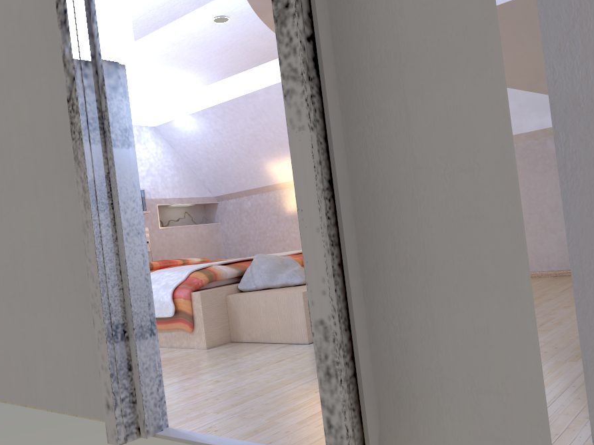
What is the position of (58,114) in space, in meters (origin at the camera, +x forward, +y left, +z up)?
(2.41, 0.97, 0.44)

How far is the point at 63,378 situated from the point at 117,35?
4.74 ft

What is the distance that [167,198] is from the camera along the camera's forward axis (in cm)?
734

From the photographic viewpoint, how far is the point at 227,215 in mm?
7898

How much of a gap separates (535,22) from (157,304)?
351cm

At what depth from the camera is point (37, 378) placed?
2.66m

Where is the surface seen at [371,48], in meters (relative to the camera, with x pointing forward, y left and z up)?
(1.46, -0.18, 0.43)

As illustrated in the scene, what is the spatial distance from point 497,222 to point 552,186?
14.4 feet

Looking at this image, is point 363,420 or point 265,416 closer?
point 363,420

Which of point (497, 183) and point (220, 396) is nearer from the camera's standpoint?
point (497, 183)

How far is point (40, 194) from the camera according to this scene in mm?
2544

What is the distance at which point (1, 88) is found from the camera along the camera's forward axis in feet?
8.91

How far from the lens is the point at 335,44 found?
153cm

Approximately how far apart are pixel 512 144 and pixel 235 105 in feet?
17.9

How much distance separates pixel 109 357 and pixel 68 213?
722 millimetres

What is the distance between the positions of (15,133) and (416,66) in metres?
1.99

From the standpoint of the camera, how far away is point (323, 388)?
4.59 ft

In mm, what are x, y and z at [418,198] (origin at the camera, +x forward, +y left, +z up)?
(1407, -288, 56)

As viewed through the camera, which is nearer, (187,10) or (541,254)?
(187,10)

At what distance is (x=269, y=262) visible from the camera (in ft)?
13.3

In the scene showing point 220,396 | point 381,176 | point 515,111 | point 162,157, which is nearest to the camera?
point 381,176

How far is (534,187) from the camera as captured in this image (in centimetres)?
537

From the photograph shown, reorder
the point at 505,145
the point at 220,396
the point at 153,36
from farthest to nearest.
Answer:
the point at 153,36, the point at 220,396, the point at 505,145
